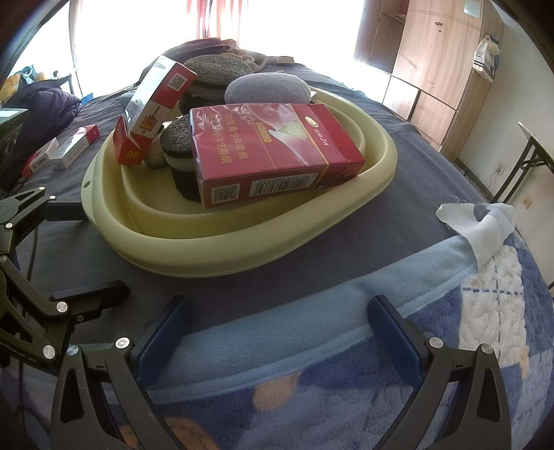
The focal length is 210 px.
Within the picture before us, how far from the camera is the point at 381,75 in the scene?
57.59 inches

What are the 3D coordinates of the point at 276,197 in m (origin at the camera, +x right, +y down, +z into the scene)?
(-0.003, -0.027, 0.147)

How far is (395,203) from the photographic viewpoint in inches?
8.79

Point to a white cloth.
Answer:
(478, 228)

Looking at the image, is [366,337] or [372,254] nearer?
[366,337]

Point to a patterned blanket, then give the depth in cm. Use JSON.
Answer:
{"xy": [381, 381], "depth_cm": 11.5}

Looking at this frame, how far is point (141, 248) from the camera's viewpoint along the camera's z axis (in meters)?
0.106

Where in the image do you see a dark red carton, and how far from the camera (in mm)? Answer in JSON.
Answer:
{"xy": [274, 149], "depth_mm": 130}

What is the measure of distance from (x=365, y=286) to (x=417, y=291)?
0.177 feet

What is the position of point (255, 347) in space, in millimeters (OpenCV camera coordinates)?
(-17, 76, 131)

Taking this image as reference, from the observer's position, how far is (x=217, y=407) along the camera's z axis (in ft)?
0.333

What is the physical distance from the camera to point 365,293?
0.160 m

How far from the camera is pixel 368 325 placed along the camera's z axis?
0.140m

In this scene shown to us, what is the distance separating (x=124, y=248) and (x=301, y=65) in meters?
0.917

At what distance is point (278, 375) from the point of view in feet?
0.387

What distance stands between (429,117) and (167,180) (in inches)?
74.19

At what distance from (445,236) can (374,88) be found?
2183mm

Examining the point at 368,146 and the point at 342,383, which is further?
the point at 368,146

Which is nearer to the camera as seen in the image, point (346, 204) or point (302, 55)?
point (346, 204)

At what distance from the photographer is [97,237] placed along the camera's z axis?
0.166 metres
